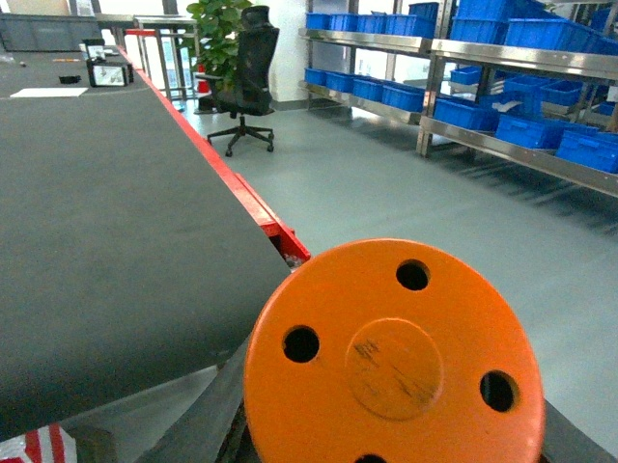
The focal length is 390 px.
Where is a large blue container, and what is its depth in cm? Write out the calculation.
Location: (481, 31)
Opposite edges: (452, 28), (505, 33)
Span in the image = √((505 − 452)² + (33 − 28)²) = 53 px
Real span ≈ 37.0 cm
Distance from the camera = focal length × real span ÷ span in the image = 390 × 37.0 ÷ 53 = 272.3 cm
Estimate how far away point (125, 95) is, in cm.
137.6
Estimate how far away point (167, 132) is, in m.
1.017
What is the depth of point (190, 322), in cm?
43.0
